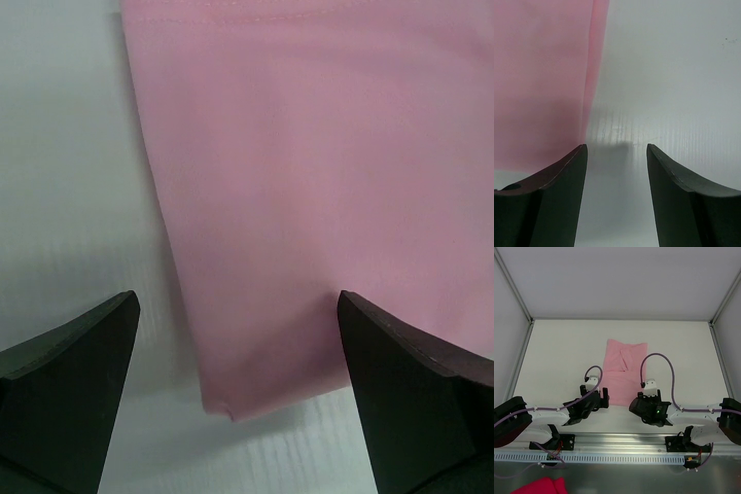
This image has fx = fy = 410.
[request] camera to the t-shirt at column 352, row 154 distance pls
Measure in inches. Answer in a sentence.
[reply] Its depth is about 7 in.
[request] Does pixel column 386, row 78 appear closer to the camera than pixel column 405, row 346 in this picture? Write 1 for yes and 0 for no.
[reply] 0
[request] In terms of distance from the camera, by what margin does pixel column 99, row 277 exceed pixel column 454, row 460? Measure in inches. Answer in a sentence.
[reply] That's about 3 in.
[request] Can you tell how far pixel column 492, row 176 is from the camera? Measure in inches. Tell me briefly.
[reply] Roughly 7 in from the viewpoint.
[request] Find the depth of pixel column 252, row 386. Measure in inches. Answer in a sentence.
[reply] It's about 6 in away.
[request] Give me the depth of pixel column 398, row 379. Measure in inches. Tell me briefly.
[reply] Looks like 4 in.
